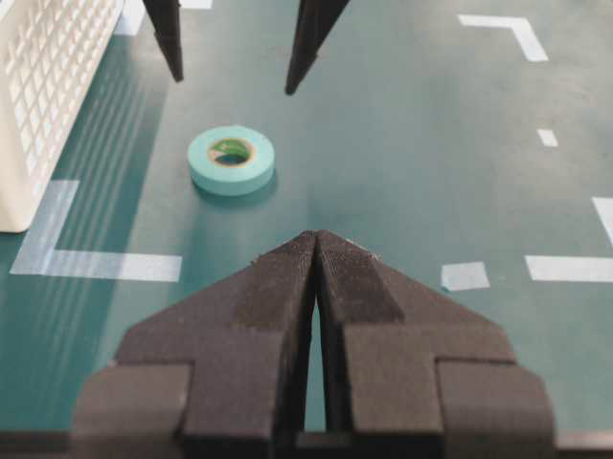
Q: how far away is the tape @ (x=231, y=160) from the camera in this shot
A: 38.9cm or so.
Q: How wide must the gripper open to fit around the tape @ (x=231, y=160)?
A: 5.2cm, roughly.
